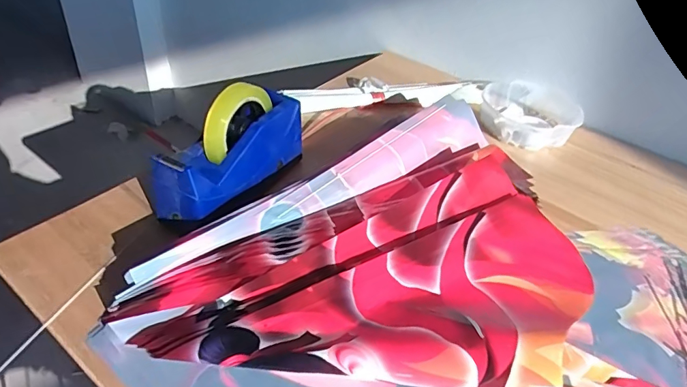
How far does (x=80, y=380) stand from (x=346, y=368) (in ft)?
2.537

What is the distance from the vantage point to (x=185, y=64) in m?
1.383

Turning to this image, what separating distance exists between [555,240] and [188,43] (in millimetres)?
1155

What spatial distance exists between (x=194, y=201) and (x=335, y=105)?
0.349 m

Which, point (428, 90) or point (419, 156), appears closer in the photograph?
point (419, 156)

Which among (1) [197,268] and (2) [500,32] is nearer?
(1) [197,268]

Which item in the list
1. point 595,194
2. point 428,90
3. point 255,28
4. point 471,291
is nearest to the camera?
point 471,291

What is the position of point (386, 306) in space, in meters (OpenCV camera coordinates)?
(0.041, 0.109, 0.440)

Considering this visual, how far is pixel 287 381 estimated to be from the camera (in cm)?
38.9

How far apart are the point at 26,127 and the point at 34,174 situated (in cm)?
25.3

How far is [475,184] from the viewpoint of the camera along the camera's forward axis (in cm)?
56.6

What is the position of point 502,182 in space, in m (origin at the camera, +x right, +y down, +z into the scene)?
(0.206, -0.015, 0.586)

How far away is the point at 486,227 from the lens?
20.93 inches

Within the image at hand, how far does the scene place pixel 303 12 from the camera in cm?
112.1

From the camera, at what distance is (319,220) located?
1.629 feet

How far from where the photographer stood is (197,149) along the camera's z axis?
49.6cm

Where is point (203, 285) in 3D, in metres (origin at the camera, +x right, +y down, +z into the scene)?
(-0.132, 0.087, 0.427)

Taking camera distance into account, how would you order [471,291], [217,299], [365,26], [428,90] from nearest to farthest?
[217,299] → [471,291] → [428,90] → [365,26]

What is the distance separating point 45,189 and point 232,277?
1.181m

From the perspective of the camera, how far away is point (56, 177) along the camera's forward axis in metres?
1.310

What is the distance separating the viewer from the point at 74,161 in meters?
1.340

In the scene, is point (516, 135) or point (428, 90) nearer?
point (516, 135)

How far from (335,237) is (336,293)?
0.066 m
